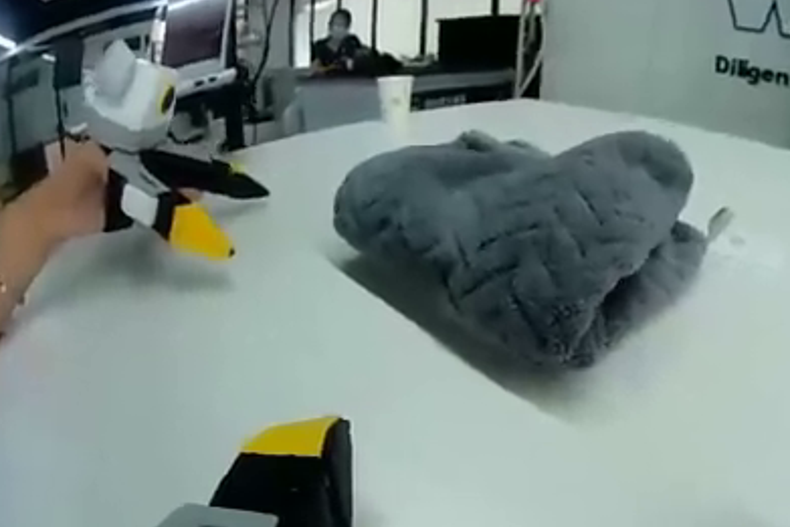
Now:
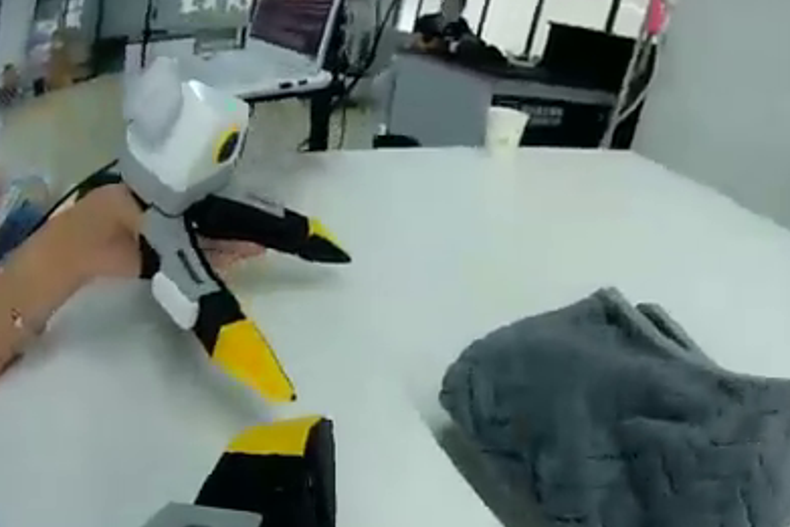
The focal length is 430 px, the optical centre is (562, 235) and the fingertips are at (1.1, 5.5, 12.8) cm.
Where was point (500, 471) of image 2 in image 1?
[385, 255]
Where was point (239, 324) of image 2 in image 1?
[187, 207]
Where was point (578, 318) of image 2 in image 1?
[441, 147]
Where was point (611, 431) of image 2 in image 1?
[466, 189]
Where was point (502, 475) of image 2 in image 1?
[387, 258]
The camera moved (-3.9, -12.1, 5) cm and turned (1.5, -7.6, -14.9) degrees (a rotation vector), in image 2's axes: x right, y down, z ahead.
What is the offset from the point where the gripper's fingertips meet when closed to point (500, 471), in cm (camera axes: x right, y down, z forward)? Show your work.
Same point in image 1: (385, 255)
Lens distortion: too large to triangulate
Estimated depth ≈ 18.0 cm
Right of the camera ≈ -3.0 cm
Down from the camera ≈ 11.2 cm
From the fingertips = (right, down, depth) - fingertips = (-3.0, 11.2, 18.0) - (1.1, 5.5, 12.8) = (-4.1, 5.7, 5.2) cm
Is that point where the fingertips would close? no
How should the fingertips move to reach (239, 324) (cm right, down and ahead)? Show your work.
Same point in image 1: (187, 207)
Lens distortion: too large to triangulate
Estimated depth ≈ 17.2 cm
Right of the camera ≈ -16.7 cm
Down from the camera ≈ 4.6 cm
From the fingertips = (right, down, depth) - fingertips = (-16.7, 4.6, 17.2) - (1.1, 5.5, 12.8) = (-17.8, -0.9, 4.4) cm
Is that point where the fingertips would close? no
